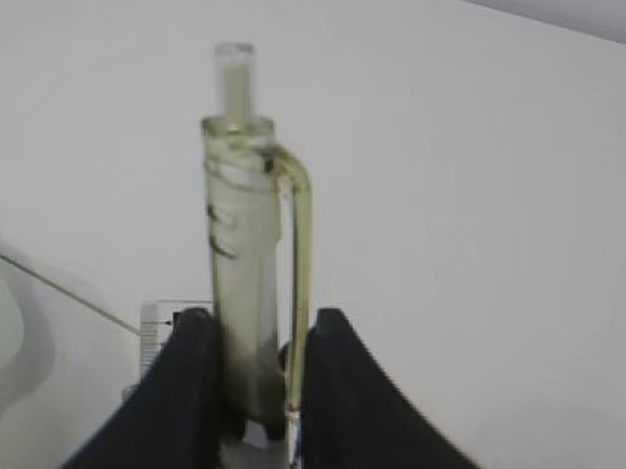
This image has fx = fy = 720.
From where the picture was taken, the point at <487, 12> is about 75cm away.
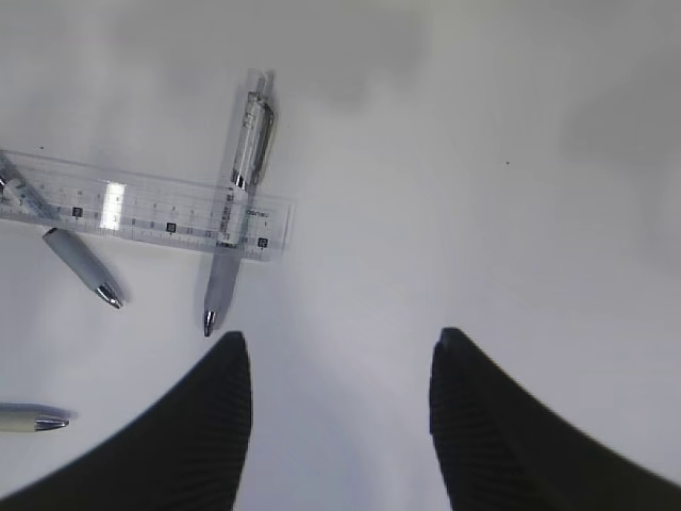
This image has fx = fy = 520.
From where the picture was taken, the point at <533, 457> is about 7cm away.
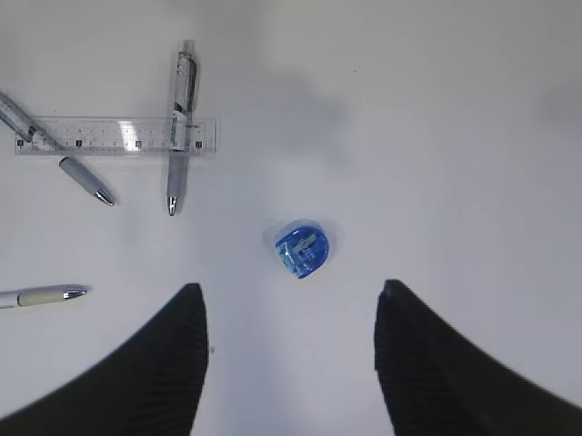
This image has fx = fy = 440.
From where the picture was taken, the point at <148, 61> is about 39cm away.
